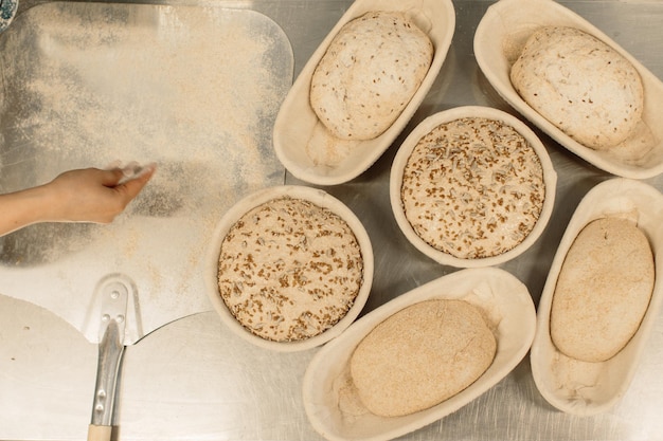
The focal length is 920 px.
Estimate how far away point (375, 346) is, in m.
1.17
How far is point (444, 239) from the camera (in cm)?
118.2
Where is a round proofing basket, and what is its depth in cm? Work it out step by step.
Pixel: (262, 200)
Edges: (209, 295), (365, 232)
Size in the image = √((365 − 209)² + (295 − 232)²) = 168 px
Physical size ≈ 22.0 cm
Distance = focal length × physical size / size in the image = 920 × 22.0 / 168 = 120.5 cm
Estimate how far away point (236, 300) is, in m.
1.18
